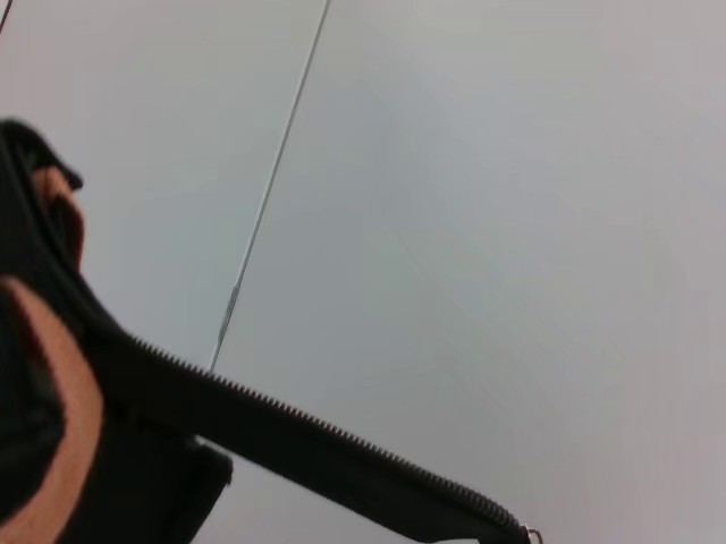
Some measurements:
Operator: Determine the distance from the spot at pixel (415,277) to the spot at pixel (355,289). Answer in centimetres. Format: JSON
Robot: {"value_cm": 5.0}
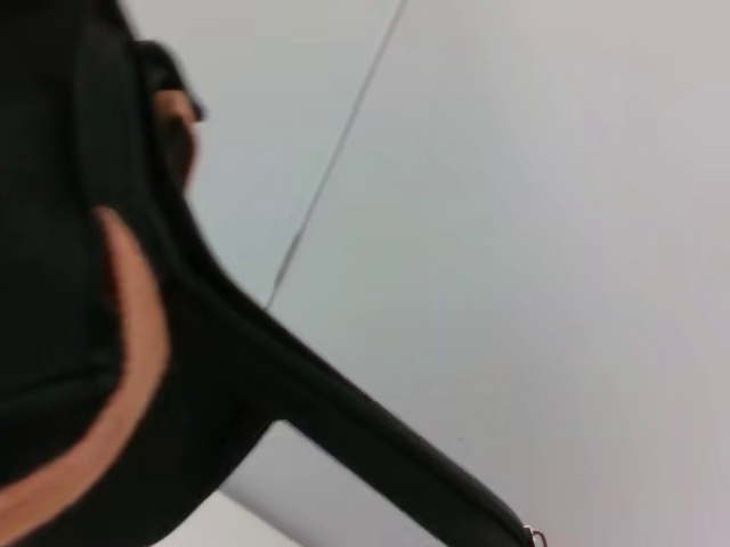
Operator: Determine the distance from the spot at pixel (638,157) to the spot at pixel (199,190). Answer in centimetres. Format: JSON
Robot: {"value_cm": 36.8}
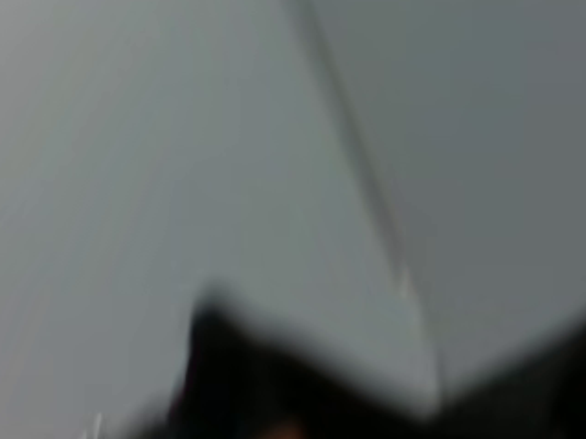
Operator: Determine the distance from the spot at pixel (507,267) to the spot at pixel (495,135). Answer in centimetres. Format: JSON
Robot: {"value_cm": 9.4}
